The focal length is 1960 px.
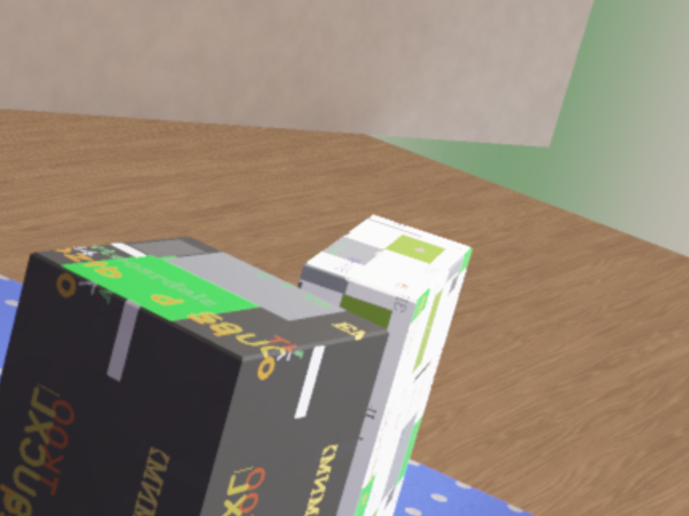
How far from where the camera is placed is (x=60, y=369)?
49.3 centimetres

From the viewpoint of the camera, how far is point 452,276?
28.21 inches

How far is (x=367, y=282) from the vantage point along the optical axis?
65.8cm

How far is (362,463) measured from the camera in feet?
2.19

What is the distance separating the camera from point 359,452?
669 mm

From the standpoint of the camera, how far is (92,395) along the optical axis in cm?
48.8

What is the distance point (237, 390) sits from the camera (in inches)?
18.28

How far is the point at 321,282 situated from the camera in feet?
2.17

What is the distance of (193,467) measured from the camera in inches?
18.58
